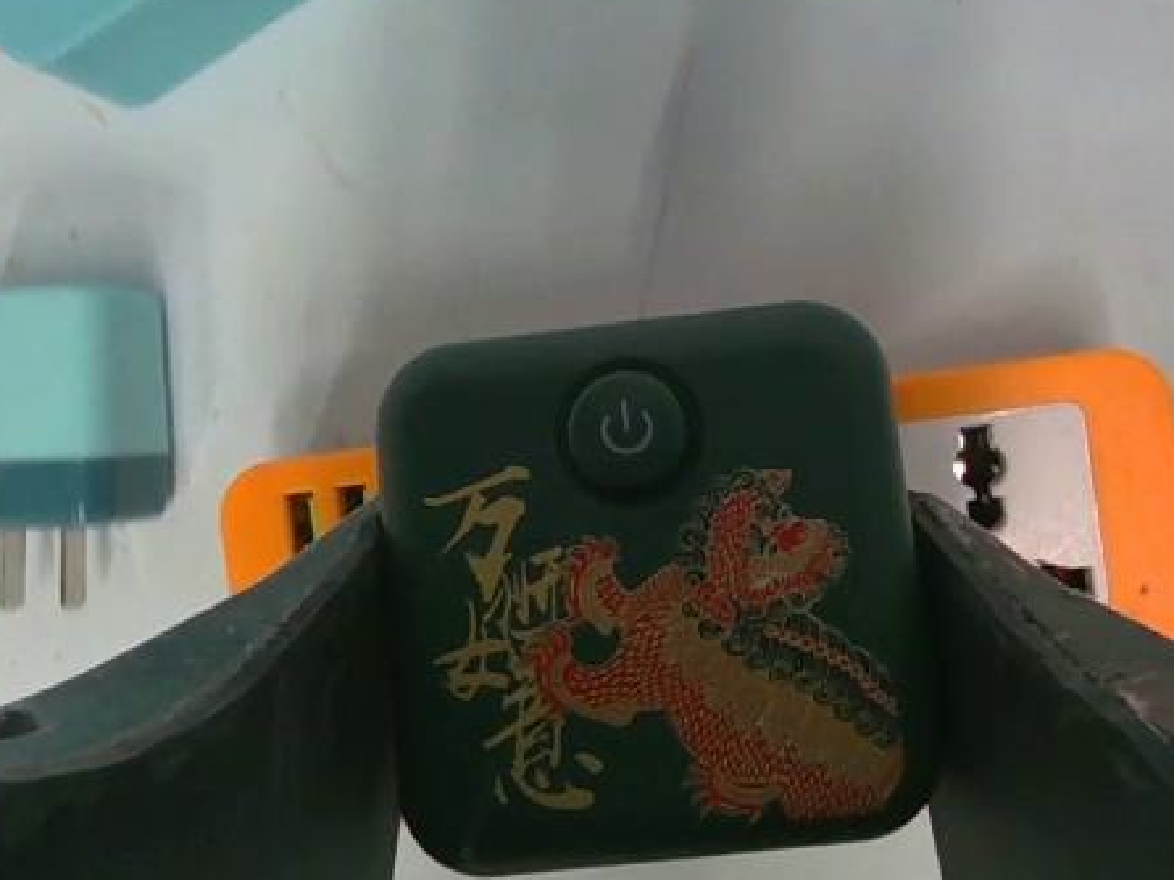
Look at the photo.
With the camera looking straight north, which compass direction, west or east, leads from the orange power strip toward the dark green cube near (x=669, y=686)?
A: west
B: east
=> B
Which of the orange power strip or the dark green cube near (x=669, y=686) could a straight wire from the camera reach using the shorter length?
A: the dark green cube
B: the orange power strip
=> A
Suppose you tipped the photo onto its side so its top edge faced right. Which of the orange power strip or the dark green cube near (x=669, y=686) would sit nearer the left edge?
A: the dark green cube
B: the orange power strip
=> A
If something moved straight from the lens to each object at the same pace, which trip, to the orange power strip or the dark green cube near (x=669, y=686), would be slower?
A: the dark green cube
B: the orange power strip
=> B
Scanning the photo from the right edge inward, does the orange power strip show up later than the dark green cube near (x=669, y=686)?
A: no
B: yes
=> B
